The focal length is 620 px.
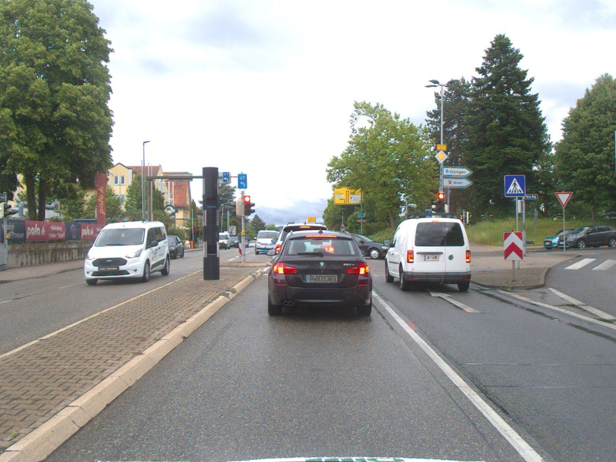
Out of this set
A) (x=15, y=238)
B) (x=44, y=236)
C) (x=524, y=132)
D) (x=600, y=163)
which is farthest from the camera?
(x=524, y=132)

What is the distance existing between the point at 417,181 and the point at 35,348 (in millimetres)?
54380

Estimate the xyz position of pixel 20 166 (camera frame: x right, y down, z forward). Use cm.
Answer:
(-1810, -386, 3965)

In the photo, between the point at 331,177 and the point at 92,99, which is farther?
the point at 331,177

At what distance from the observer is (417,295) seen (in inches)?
586

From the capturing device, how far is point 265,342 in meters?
8.52

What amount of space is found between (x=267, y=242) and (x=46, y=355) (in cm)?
3617

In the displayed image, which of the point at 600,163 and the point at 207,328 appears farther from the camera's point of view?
the point at 600,163

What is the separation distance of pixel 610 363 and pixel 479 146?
203ft

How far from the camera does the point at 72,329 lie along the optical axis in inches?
355

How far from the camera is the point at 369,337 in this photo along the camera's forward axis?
9.00 meters

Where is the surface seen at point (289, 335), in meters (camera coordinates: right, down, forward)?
(-0.27, 1.46, 9.12)

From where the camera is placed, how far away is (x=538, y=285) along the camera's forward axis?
1639 centimetres

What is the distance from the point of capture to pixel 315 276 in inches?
405

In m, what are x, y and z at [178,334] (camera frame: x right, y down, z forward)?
(-1.76, 1.34, 8.51)

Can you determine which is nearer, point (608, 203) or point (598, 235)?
point (598, 235)

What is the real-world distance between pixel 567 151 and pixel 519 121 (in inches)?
247

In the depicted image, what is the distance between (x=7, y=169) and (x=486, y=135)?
45441mm

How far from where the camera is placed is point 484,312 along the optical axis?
38.8 ft

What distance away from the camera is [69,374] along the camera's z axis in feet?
20.2

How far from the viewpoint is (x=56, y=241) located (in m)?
32.7

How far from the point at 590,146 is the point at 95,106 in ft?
141

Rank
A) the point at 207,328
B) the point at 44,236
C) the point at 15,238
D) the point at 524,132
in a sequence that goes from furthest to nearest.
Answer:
the point at 524,132 → the point at 44,236 → the point at 15,238 → the point at 207,328
